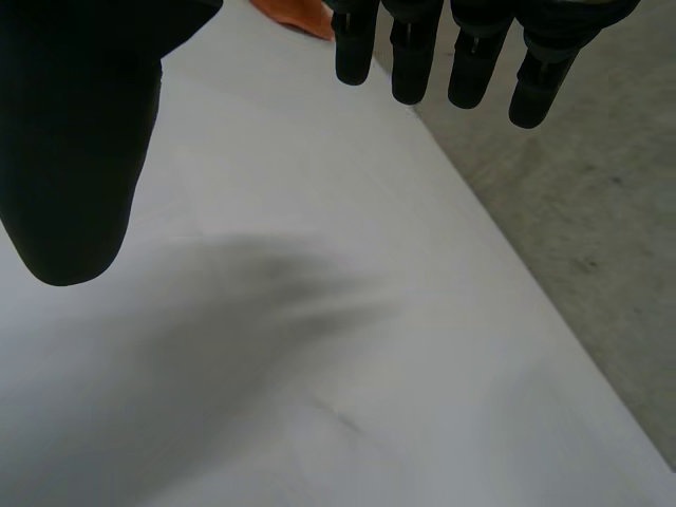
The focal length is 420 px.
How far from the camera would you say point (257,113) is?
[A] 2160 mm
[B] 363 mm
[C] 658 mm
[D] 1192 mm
B
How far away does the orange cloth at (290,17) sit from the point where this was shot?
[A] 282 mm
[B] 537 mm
B
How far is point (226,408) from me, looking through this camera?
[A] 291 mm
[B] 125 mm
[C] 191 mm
C
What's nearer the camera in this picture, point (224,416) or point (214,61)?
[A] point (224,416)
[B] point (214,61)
A
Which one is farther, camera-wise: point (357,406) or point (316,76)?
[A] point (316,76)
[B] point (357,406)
A
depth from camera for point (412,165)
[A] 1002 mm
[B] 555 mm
B
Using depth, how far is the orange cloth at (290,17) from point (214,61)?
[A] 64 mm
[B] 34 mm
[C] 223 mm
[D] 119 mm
C
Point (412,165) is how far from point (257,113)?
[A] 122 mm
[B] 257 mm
B
